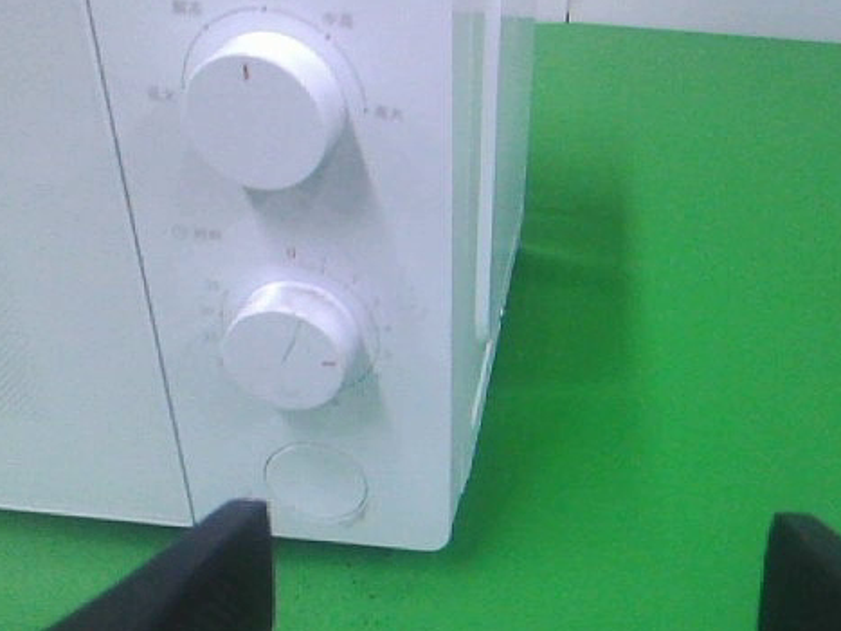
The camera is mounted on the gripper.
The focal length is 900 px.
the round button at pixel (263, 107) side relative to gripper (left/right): Left
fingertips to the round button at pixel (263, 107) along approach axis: 131 millimetres
